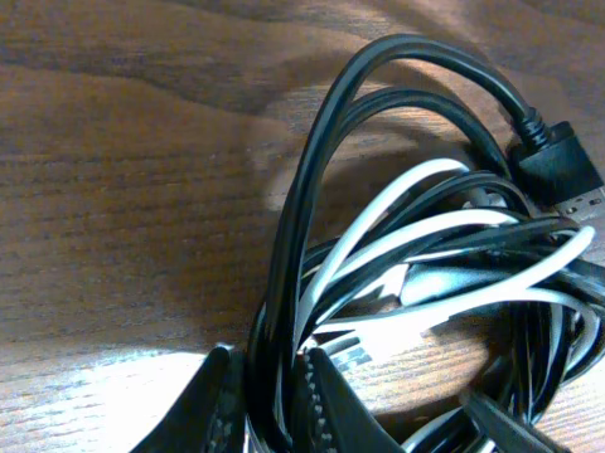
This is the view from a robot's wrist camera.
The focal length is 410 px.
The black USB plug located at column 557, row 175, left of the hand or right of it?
Easy: right.
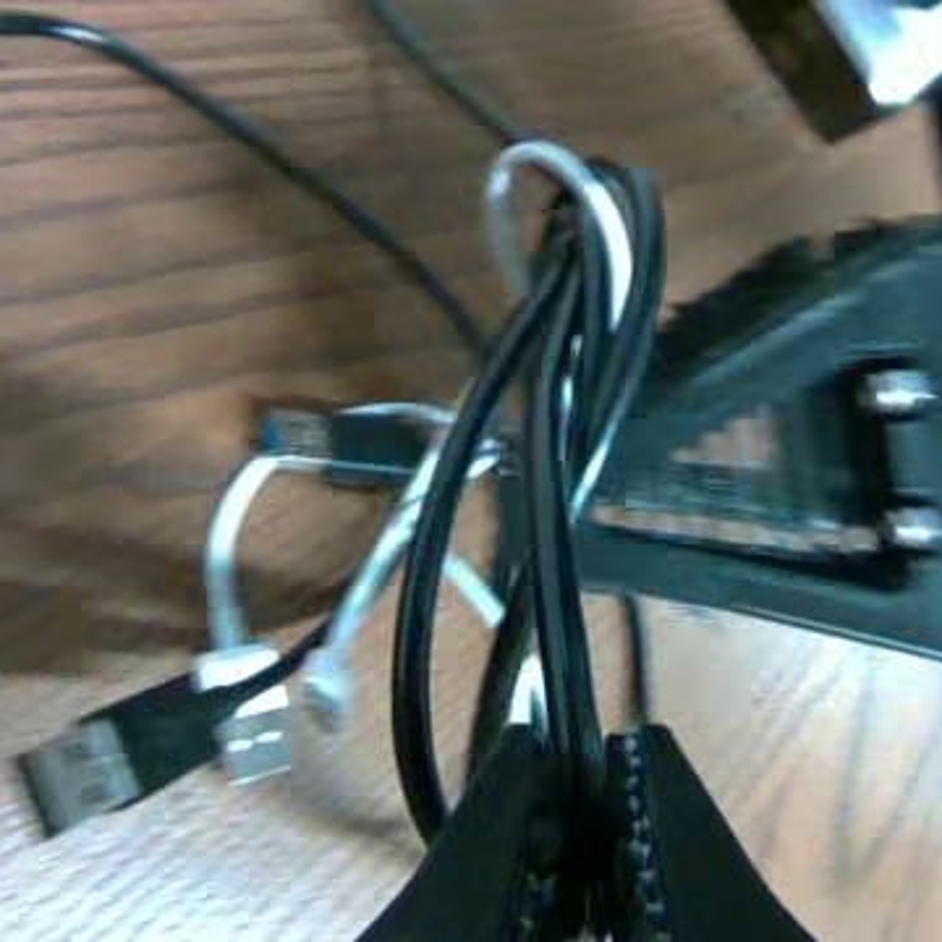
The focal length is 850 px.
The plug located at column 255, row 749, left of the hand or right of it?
Easy: left.
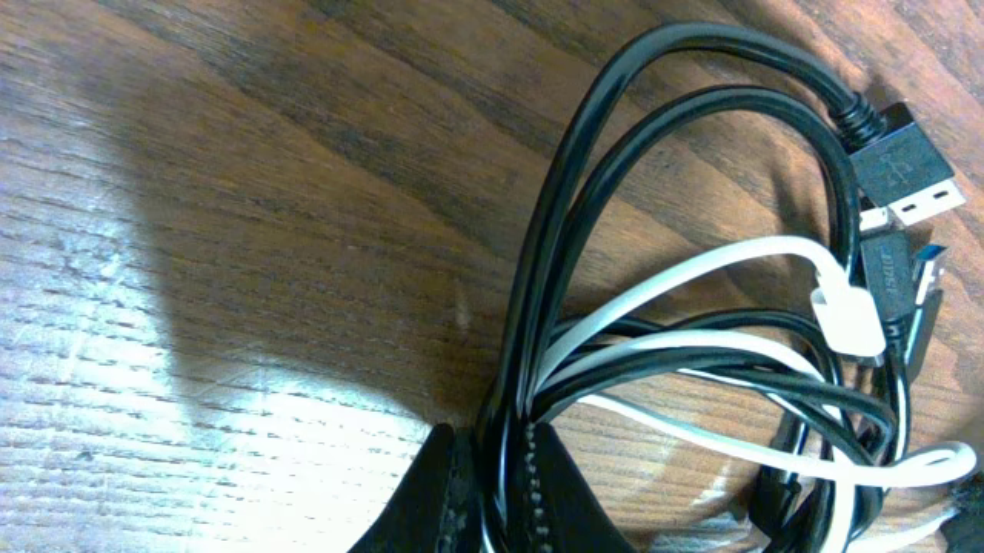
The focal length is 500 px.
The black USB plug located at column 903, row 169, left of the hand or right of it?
Easy: right.
